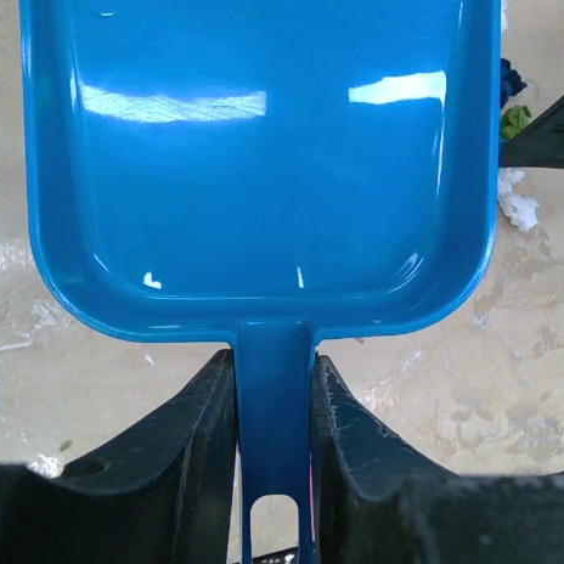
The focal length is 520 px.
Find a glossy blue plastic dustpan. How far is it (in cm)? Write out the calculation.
Location: (263, 113)
Edges: (40, 271), (483, 271)
Apparent span = 483 - 40 = 443 px
Actual span ≈ 10.9 cm
Distance = focal length * actual span / apparent span = 520 * 10.9 / 443 = 12.8 cm
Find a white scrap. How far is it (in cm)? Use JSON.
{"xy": [518, 206], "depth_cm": 43.9}
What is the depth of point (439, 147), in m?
0.15
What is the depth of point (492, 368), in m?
0.43
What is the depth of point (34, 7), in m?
0.12
